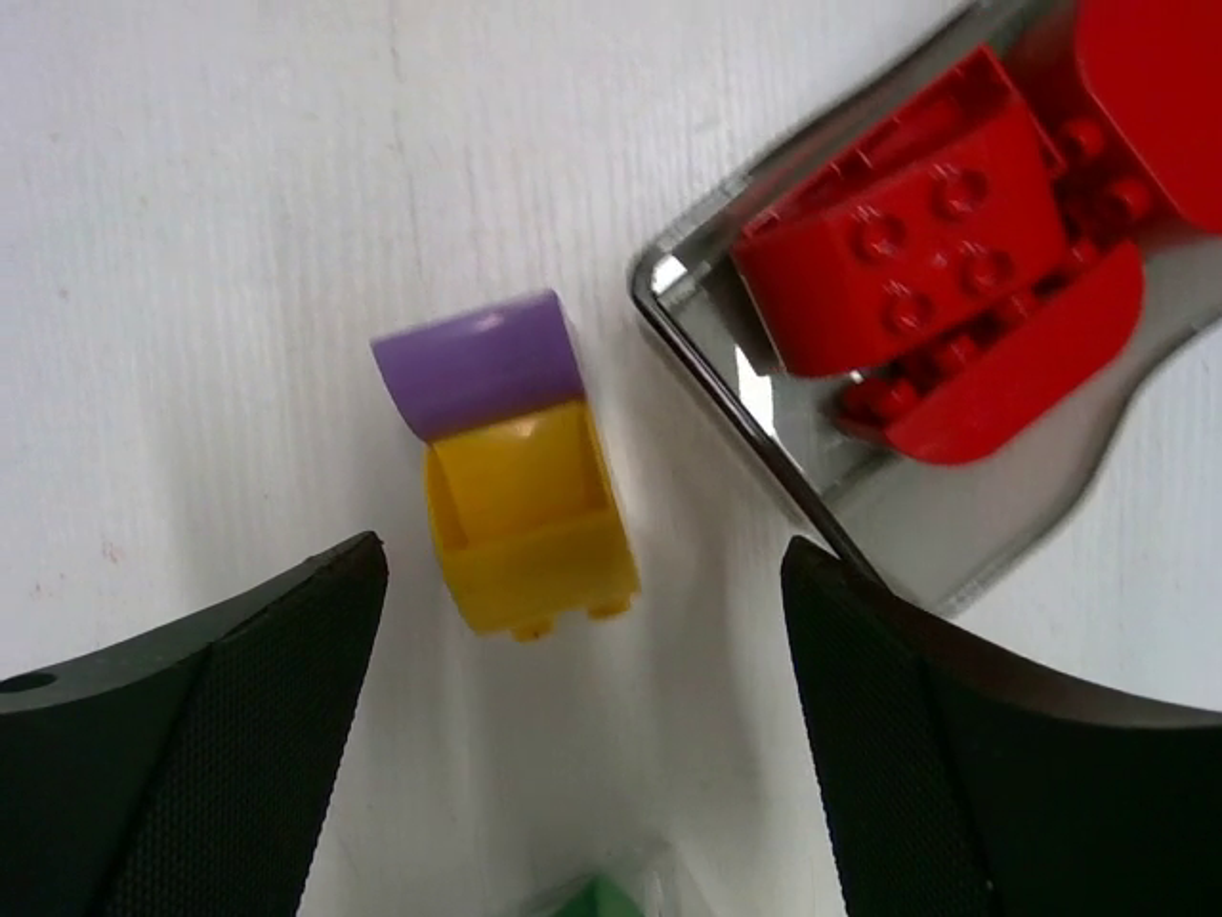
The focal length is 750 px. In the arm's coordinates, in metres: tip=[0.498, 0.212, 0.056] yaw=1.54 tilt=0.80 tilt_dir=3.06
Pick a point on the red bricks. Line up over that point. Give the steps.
Red bricks: at (917, 249)
Going straight down, the gripper lands at: (579, 553)
Error right in the picture ≈ 0.063 m
Error up in the picture ≈ 0.059 m
Picture right, in the arm's axes = (cos(yaw), sin(yaw)) = (cos(1.54), sin(1.54)) = (0.031, 1.000)
Picture up, in the arm's axes = (-sin(yaw), cos(yaw)) = (-1.000, 0.031)
Move = error right × picture right + error up × picture up = 0.063 × (0.031, 1.000) + 0.059 × (-1.000, 0.031) = (-0.057, 0.065) m
Target = tip + move = (0.498, 0.212) + (-0.057, 0.065) = (0.441, 0.277) m
Distance to move = √((-0.057)² + 0.065²) = 0.086 m
Already lined up (within 0.02 m)? 0.086 ≥ 0.02, so no
